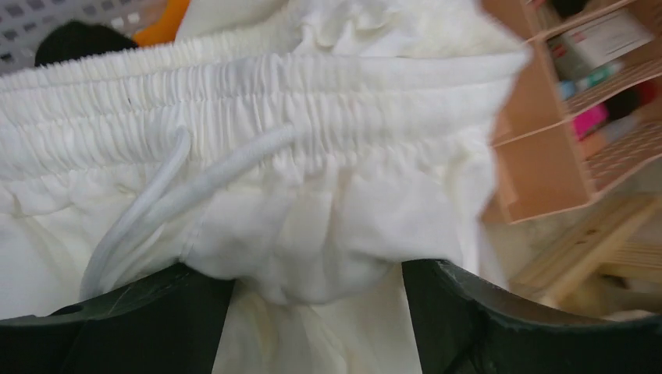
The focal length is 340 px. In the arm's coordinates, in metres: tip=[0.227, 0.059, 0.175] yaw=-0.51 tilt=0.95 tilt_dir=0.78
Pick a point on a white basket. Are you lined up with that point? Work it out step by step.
White basket: pixel (30, 17)
Spot straight below the gripper: (318, 246)
Error right in the image ≈ -0.139 m
Error up in the image ≈ 0.120 m
Image right, in the arm's axes = (cos(yaw), sin(yaw)) = (cos(-0.51), sin(-0.51)) = (0.873, -0.488)
Image up, in the arm's axes = (-sin(yaw), cos(yaw)) = (0.488, 0.873)
Move = error right * image right + error up * image up = -0.139 * (0.873, -0.488) + 0.120 * (0.488, 0.873) = (-0.063, 0.173) m
New position = tip + move = (0.227, 0.059) + (-0.063, 0.173) = (0.164, 0.232) m
Distance to move = sqrt((-0.063)^2 + 0.173^2) = 0.184 m
Lined up (within 0.02 m)? 0.184 >= 0.02, so no
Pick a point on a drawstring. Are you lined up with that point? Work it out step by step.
Drawstring: pixel (154, 208)
Spot straight below the gripper: (318, 246)
Error right in the image ≈ -0.062 m
Error up in the image ≈ 0.016 m
Image right, in the arm's axes = (cos(yaw), sin(yaw)) = (cos(-0.51), sin(-0.51)) = (0.873, -0.488)
Image up, in the arm's axes = (-sin(yaw), cos(yaw)) = (0.488, 0.873)
Move = error right * image right + error up * image up = -0.062 * (0.873, -0.488) + 0.016 * (0.488, 0.873) = (-0.046, 0.044) m
New position = tip + move = (0.227, 0.059) + (-0.046, 0.044) = (0.181, 0.103) m
Distance to move = sqrt((-0.046)^2 + 0.044^2) = 0.064 m
Lined up (within 0.02 m)? 0.064 >= 0.02, so no
